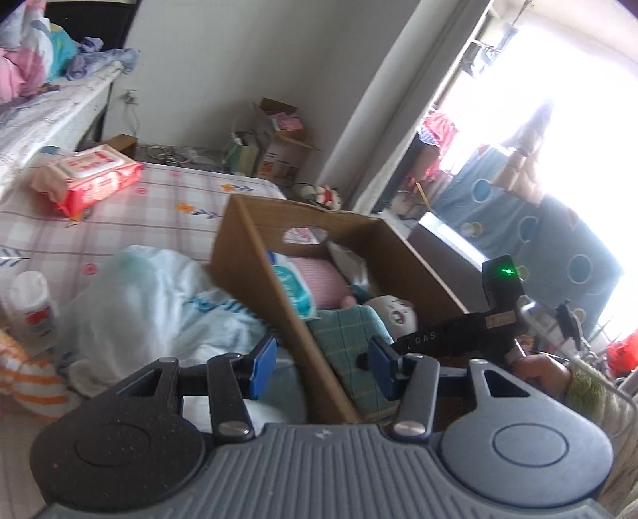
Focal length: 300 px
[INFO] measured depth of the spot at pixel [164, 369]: 0.08 meters
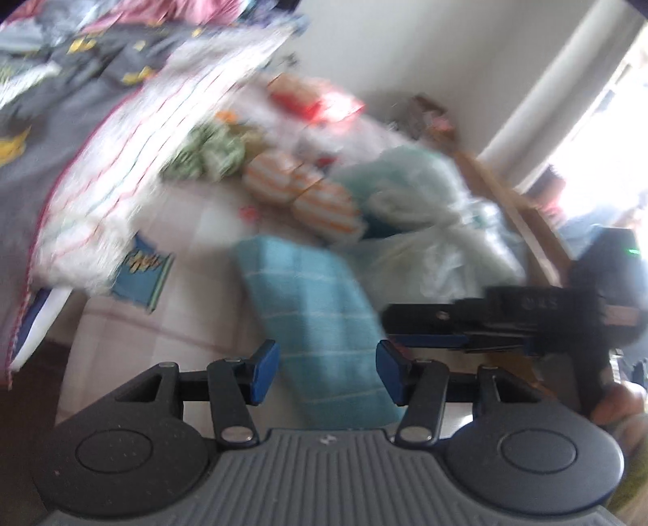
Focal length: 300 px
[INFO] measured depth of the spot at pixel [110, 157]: 0.15 meters
